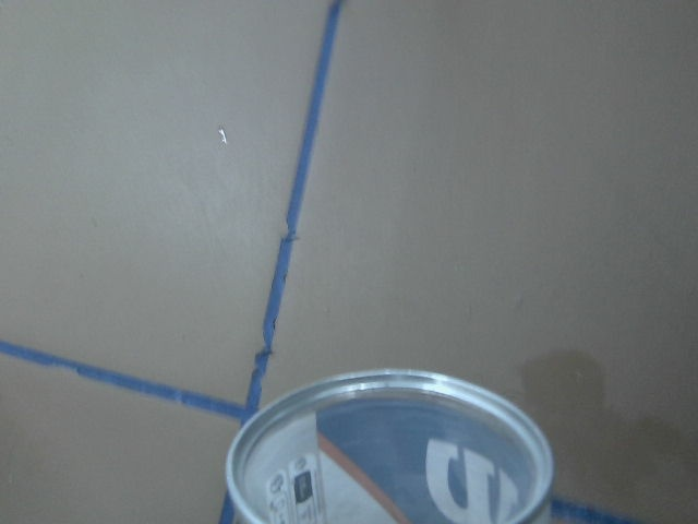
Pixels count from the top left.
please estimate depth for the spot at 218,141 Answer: roughly 409 millimetres
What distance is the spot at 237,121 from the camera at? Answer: roughly 406 millimetres
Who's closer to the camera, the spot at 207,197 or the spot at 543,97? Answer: the spot at 543,97
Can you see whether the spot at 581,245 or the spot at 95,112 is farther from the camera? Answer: the spot at 95,112
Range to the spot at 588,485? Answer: roughly 277 millimetres
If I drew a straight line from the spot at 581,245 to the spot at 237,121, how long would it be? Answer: roughly 271 millimetres
